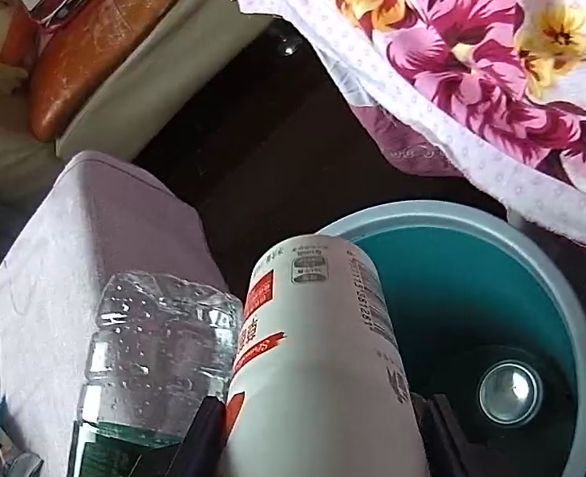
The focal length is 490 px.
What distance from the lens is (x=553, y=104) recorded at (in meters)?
0.144

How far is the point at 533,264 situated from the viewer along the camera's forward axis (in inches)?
9.02

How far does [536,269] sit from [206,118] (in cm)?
122.2

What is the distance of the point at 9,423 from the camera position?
378 millimetres

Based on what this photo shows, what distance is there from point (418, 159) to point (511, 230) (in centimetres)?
36.4

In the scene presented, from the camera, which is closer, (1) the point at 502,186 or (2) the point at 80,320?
(1) the point at 502,186

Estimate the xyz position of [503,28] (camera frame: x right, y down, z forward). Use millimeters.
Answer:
(83, -87, 172)

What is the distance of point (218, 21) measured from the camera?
1.048m

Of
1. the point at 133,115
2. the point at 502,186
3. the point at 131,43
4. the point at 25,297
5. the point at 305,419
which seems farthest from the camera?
the point at 133,115

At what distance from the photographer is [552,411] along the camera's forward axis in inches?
12.71

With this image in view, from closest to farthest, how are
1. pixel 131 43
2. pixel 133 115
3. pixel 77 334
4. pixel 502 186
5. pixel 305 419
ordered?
1. pixel 305 419
2. pixel 502 186
3. pixel 77 334
4. pixel 131 43
5. pixel 133 115

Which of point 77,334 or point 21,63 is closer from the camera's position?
point 77,334

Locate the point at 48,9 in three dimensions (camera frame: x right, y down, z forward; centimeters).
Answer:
(-67.0, -63.5, 111.8)

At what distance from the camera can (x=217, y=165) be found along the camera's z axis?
1239 millimetres

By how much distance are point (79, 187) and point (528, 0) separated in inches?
17.34

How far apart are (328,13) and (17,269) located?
41.3cm

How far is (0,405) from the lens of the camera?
0.389m

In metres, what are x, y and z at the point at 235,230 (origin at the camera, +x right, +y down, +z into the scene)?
(-0.131, -0.018, 1.119)

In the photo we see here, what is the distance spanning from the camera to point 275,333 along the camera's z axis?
0.112 m

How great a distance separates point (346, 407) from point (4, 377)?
17.88 inches

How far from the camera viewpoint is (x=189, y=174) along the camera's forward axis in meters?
1.289

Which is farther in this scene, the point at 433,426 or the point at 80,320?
the point at 80,320

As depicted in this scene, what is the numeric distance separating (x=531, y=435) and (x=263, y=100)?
108.7 centimetres
